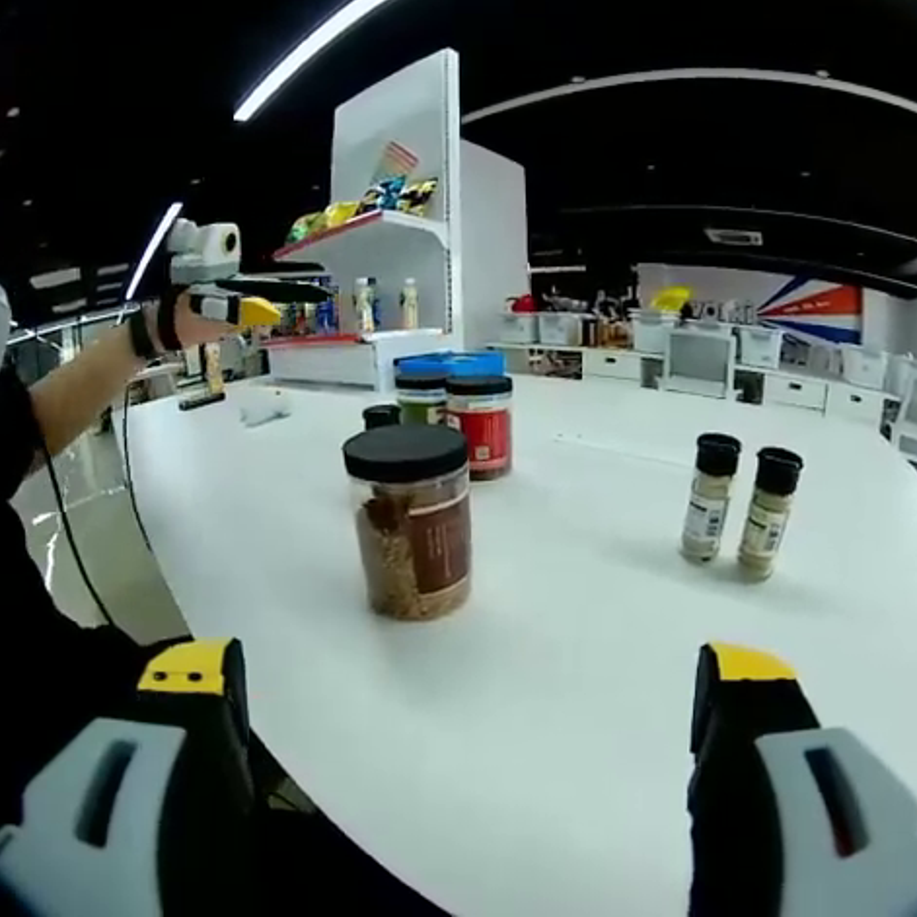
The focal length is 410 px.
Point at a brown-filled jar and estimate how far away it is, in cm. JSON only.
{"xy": [405, 468], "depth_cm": 23.7}
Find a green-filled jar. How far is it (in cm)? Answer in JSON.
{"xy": [419, 390], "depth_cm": 53.0}
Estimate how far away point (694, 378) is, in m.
2.162
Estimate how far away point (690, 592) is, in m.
0.279
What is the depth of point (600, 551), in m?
0.349
